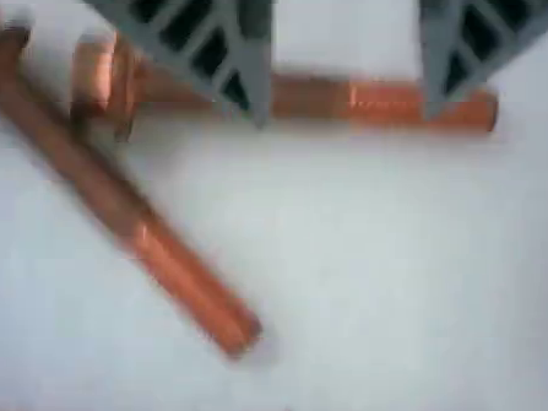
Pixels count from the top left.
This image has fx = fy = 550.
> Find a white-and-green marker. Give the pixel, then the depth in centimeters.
This image doesn't seem to have a white-and-green marker in it.
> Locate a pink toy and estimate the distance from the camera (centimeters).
No pink toy in view, so I can't say.
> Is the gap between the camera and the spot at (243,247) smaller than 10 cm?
nope
